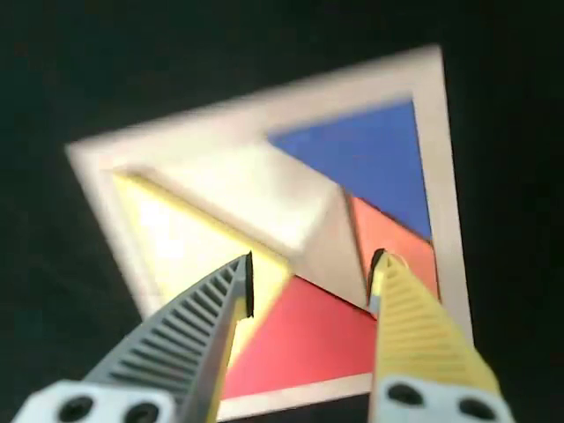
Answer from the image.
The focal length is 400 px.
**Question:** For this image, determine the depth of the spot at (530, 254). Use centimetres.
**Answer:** Maybe 17 cm.

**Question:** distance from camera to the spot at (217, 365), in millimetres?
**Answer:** Estimated at 94 mm.

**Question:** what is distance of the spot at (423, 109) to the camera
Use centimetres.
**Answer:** Roughly 14 cm from the viewpoint.

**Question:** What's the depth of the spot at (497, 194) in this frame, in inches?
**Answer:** 6 in from the camera.

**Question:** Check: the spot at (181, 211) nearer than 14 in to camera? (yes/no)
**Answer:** Yes

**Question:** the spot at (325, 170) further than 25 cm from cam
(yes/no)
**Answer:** No

